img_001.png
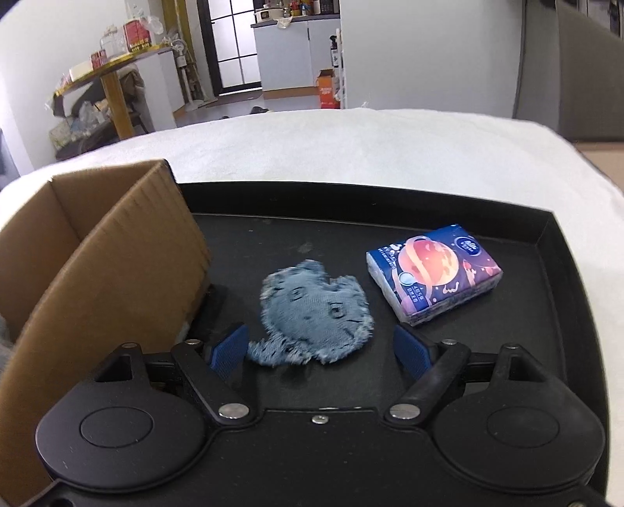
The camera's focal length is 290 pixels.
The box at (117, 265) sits 101 mm from the camera.
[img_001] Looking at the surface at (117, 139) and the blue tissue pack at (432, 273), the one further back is the surface at (117, 139).
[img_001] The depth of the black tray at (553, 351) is 125 mm.
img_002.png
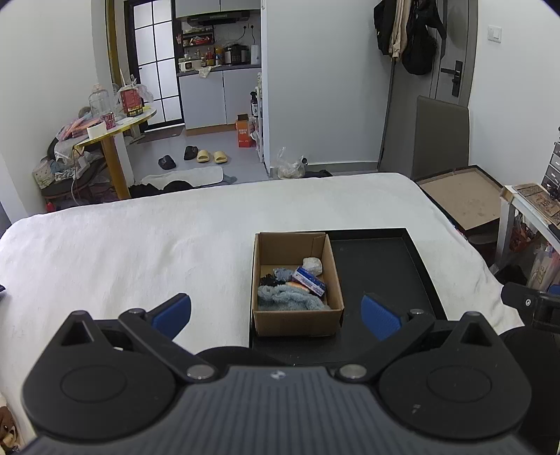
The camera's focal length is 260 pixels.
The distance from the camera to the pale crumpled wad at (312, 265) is 553 mm.
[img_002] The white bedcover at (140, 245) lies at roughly 674 mm from the camera.
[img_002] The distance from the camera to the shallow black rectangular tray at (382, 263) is 598 mm.
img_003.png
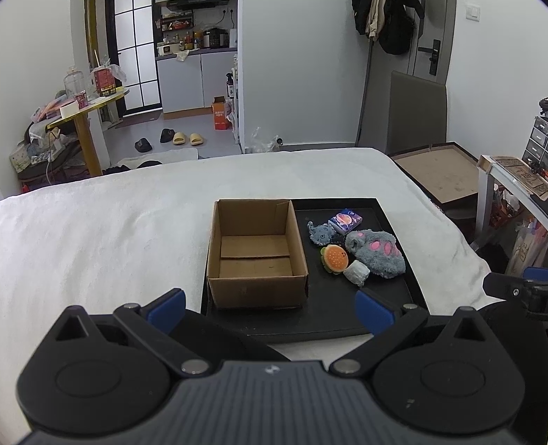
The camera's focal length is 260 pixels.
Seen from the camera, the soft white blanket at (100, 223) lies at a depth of 607 mm.
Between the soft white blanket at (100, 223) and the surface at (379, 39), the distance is 1660 mm.
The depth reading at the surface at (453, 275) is 472 mm.
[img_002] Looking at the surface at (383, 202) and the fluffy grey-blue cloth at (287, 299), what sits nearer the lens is the fluffy grey-blue cloth at (287, 299).
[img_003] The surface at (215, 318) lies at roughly 409 mm from the camera.
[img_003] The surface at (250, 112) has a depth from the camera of 1661 mm.
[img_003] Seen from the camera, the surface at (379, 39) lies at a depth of 1174 mm.
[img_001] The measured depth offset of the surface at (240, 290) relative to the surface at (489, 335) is 43 mm.
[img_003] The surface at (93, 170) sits 1112 mm from the camera.
